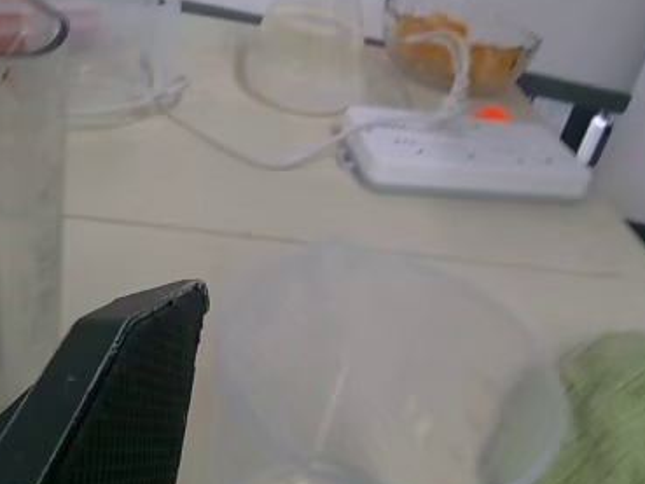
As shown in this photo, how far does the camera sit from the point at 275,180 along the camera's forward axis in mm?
459

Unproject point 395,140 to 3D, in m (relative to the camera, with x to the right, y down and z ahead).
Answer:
(0.054, -0.074, 0.504)

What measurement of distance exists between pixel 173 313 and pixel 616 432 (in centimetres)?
24.4

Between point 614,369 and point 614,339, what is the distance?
0.031 meters

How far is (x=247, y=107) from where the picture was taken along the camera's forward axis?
1.775 ft

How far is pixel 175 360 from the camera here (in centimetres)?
8.6

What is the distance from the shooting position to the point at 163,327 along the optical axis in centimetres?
8.2

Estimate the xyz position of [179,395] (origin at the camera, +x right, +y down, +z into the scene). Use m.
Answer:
(-0.018, 0.019, 0.087)

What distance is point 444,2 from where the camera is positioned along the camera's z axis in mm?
715

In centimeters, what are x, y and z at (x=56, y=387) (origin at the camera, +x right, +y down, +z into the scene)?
(-2.5, 1.4, 6.6)

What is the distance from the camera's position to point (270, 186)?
0.451 m

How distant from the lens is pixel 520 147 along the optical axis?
0.552 meters

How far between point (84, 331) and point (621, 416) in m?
0.265

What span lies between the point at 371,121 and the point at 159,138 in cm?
15.6

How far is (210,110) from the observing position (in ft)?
1.704

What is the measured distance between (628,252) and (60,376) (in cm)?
49.6

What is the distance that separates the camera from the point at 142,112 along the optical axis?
491mm
